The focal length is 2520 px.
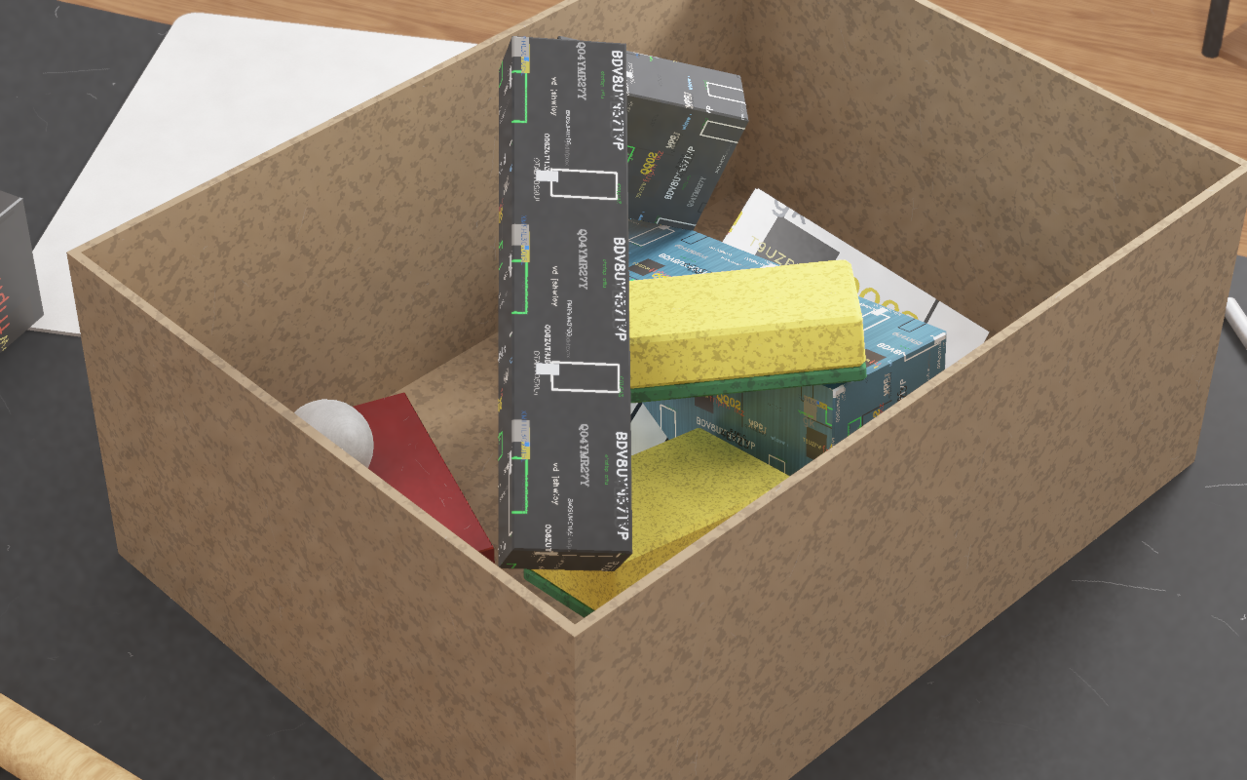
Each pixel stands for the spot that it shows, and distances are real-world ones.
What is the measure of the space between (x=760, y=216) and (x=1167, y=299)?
19.3 cm

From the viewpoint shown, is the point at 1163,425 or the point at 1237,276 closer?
the point at 1163,425

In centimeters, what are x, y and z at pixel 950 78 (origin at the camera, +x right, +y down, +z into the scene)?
(15.3, -14.6, 117.8)

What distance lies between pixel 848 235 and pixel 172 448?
40.5 centimetres

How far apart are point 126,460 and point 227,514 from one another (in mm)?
76

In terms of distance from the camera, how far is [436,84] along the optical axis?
112.8 cm

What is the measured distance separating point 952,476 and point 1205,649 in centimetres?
16.6

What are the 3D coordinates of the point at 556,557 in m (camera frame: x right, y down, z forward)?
(-0.025, 0.063, 0.944)

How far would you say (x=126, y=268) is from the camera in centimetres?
104.4

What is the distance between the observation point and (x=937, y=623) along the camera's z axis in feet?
3.492

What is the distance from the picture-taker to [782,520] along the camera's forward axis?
0.925 metres

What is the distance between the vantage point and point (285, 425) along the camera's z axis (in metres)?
0.947

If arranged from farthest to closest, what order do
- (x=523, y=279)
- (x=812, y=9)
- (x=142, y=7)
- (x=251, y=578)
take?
1. (x=142, y=7)
2. (x=812, y=9)
3. (x=251, y=578)
4. (x=523, y=279)

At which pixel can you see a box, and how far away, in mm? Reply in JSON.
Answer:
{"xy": [563, 307], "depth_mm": 958}

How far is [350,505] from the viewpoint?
3.079 feet

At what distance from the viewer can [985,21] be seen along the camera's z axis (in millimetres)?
2733

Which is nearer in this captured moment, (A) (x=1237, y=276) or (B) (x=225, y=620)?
(B) (x=225, y=620)

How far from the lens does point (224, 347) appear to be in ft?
3.644
